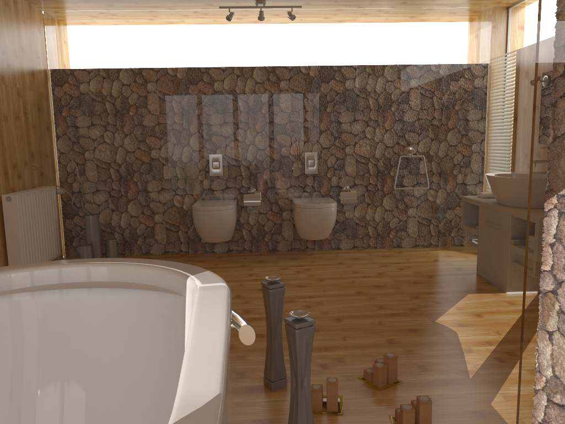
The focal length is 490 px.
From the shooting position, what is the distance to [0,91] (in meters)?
3.54

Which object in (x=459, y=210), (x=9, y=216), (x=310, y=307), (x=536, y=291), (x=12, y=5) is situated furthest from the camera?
(x=459, y=210)

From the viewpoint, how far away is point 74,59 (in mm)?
4331

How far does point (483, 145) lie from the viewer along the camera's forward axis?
459 centimetres

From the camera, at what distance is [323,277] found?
3744 mm

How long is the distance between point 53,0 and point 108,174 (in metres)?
1.48

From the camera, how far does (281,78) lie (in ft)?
14.5

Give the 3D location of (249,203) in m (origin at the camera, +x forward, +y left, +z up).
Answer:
(4.42, 0.30, 0.08)

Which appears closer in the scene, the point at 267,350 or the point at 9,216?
the point at 267,350

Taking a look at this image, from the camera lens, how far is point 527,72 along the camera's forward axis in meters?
3.87

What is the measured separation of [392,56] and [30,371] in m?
3.96

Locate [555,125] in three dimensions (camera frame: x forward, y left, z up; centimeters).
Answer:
(144, -80, 25)

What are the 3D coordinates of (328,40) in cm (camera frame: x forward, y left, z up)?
(439, -41, 154)

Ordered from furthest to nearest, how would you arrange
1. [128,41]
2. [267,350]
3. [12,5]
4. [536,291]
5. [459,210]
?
1. [459,210]
2. [128,41]
3. [12,5]
4. [267,350]
5. [536,291]

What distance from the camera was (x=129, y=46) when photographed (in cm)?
433

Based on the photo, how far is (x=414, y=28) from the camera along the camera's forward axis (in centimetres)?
441

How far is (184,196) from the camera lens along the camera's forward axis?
454 centimetres

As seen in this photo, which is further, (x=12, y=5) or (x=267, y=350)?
(x=12, y=5)

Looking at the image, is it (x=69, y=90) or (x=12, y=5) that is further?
(x=69, y=90)

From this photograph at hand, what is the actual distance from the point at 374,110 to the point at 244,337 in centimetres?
362

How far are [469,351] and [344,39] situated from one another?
3.02 metres

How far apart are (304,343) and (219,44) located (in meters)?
3.43

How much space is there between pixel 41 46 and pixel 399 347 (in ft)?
12.6
